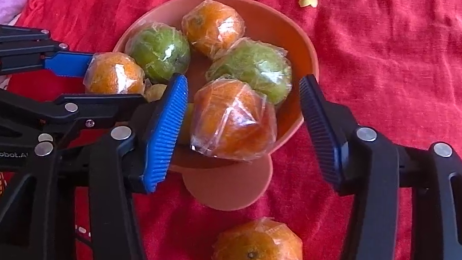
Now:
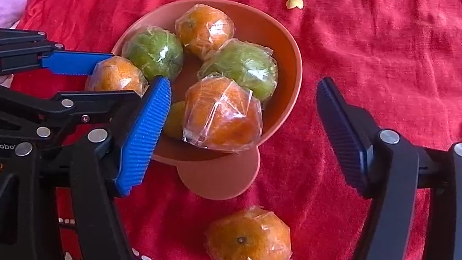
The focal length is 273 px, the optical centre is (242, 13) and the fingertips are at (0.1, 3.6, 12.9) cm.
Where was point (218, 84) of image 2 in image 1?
[231, 87]
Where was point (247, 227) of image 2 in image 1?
[258, 241]
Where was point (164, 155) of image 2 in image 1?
[173, 161]
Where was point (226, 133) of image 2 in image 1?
[237, 141]
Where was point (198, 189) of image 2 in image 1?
[205, 199]
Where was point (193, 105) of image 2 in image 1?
[202, 110]
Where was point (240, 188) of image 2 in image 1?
[250, 199]
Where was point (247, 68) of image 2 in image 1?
[261, 70]
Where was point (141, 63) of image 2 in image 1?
[145, 62]
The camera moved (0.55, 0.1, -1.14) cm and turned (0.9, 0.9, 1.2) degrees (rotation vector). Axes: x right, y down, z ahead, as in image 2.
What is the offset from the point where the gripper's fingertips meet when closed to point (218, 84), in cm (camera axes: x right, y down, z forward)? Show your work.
Same point in image 1: (231, 87)
Lens distortion: small
Without the rotation = (231, 87) rotated by (-0.9, -0.9, -1.2) degrees = (228, 92)
Disparity in x = 228 - 218 = 10 px
Pixels from centre = 228 - 242 = -14 px
Depth = (focal length · move right - pixels from centre · move ahead) / disparity = (273 · 0.55 - (-14) · (-1.14)) / 10 = (150.15 - 15.96) / 10 = 134.19 / 10 = 13.4 cm
Right of the camera = (x - centre x) · depth / focal length = (218 - 242) · 13.4 / 273 = -1.2 cm
Down from the camera = (y - centre y) · depth / focal length = (84 - 13) · 13.4 / 273 = 3.5 cm
From the fingertips = (right, down, depth) - fingertips = (-1.2, 3.5, 13.4) - (0.1, 3.6, 12.9) = (-1.3, -0.1, 0.5) cm
Would closing now pinch that exact spot? yes
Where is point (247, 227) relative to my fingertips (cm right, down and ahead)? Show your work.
Same point in image 1: (258, 241)
Lens distortion: too large to triangulate
Depth ≈ 10.0 cm
Right of the camera ≈ 0.2 cm
Down from the camera ≈ 10.1 cm
From the fingertips = (right, down, depth) - fingertips = (0.2, 10.1, 10.0) - (0.1, 3.6, 12.9) = (0.1, 6.5, -2.9) cm
Would closing now pinch that exact spot? no
